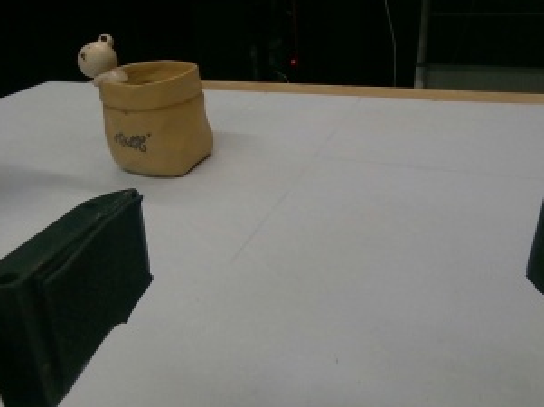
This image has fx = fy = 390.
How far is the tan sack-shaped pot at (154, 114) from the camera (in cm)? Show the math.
Real size ~ 7.6 cm
Edges: (106, 126), (204, 112)
Size in the image = sqrt((204 - 106)**2 + (126 - 112)**2) = 99 px
Distance = focal length * real size / size in the image = 390 * 7.6 / 99 = 29.9 cm
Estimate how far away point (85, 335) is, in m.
0.070
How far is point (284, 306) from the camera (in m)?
0.192
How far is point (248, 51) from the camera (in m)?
1.617
